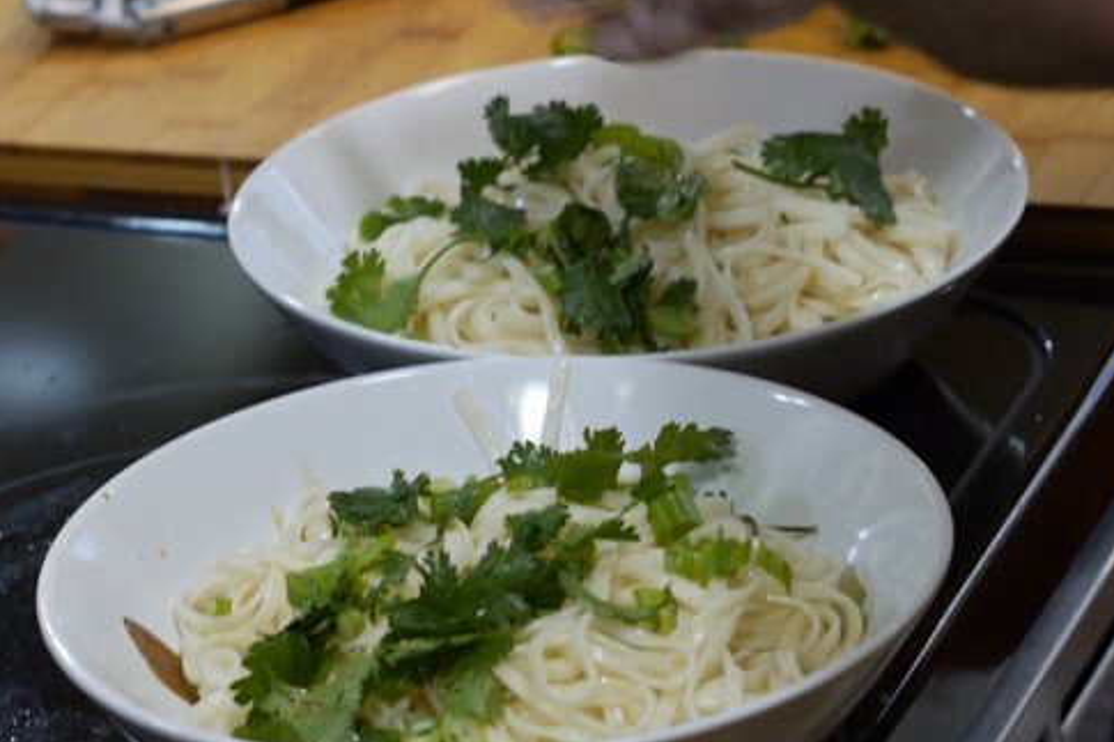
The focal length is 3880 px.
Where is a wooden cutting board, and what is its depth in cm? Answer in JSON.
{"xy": [295, 56], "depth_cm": 123.9}
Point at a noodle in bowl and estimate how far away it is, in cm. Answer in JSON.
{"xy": [738, 251], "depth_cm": 100.5}
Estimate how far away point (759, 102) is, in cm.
110.6
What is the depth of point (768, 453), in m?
0.915
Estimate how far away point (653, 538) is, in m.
0.885
